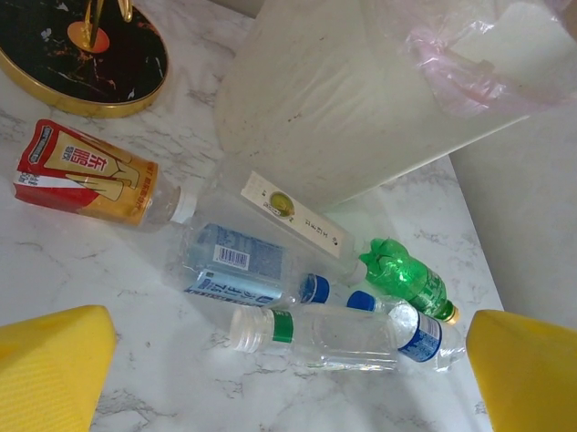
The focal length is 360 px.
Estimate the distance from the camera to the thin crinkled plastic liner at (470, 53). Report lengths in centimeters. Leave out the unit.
21.3
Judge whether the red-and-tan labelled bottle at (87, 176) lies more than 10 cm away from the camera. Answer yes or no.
yes
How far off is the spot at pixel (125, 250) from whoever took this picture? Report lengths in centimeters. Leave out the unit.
31.0
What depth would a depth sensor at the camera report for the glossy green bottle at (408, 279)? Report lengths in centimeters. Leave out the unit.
43.4
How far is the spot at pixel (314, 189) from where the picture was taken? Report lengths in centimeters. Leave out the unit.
38.1
